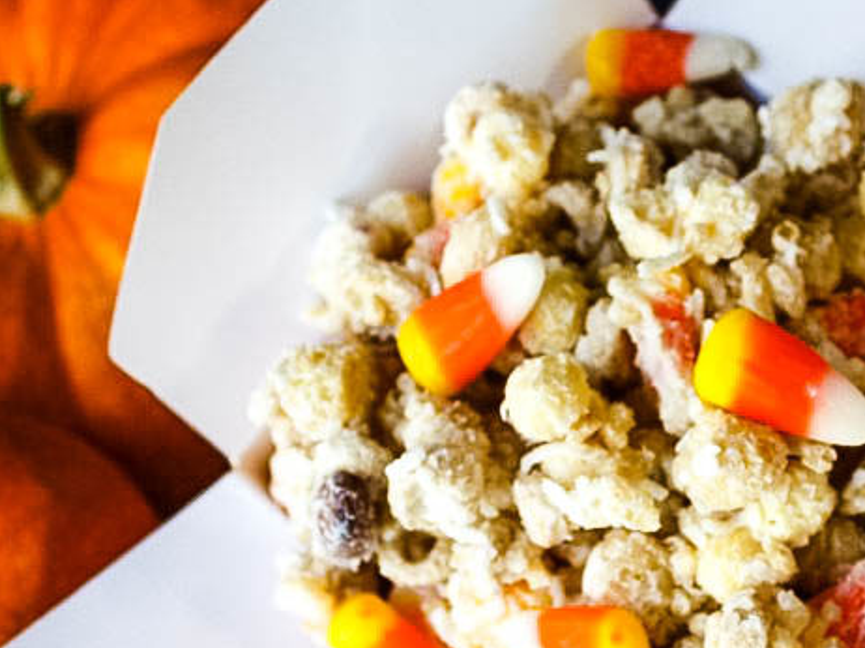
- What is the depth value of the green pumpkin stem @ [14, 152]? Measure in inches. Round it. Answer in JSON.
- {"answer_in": 13}
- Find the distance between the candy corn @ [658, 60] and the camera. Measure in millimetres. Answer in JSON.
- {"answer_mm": 295}
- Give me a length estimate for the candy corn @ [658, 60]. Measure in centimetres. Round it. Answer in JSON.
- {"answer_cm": 2}
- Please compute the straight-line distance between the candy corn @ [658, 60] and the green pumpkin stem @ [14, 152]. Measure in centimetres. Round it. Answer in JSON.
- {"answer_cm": 10}
